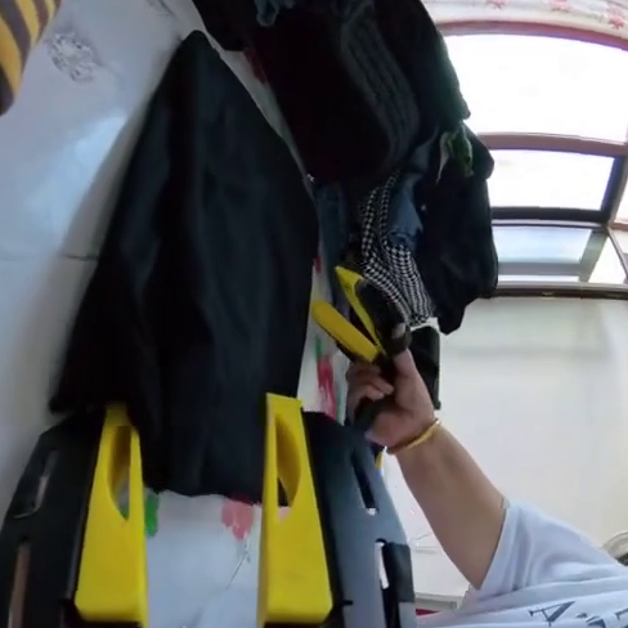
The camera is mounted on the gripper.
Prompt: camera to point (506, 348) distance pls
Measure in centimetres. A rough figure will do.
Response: I'd say 231 cm.

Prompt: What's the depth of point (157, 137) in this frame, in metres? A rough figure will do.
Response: It's 0.20 m away.

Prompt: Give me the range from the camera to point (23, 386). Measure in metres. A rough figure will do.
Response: Its depth is about 0.10 m.

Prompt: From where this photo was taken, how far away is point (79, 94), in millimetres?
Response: 152 mm, roughly.

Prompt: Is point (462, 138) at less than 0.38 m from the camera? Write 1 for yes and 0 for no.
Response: 0

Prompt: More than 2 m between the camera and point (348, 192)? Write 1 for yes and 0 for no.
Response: 0

